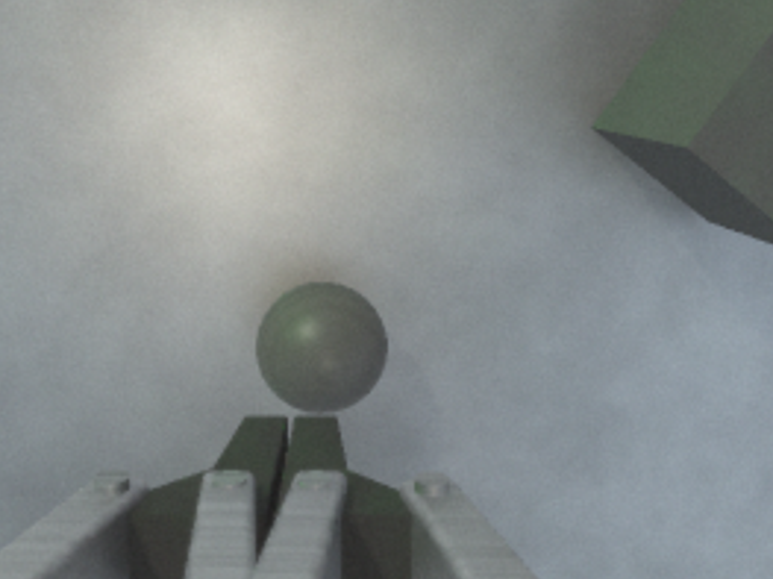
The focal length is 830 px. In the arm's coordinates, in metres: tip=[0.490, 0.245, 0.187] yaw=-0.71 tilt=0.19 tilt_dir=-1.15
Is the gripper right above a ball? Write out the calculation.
Ball: at (321, 348)
Where the gripper would land: (251, 261)
Error right in the image ≈ 0.017 m
Error up in the image ≈ -0.015 m
Image right, in the arm's axes = (cos(yaw), sin(yaw)) = (cos(-0.71), sin(-0.71)) = (0.758, -0.652)
Image up, in the arm's axes = (-sin(yaw), cos(yaw)) = (0.652, 0.758)
Move = error right · image right + error up · image up = 0.017 · (0.758, -0.652) + (-0.015) · (0.652, 0.758) = (0.003, -0.022) m
Target = tip + move = (0.490, 0.245) + (0.003, -0.022) = (0.493, 0.223) m
Distance to move = √(0.003² + (-0.022)²) = 0.022 m
Lined up (within 0.02 m)? 0.022 ≥ 0.02, so no
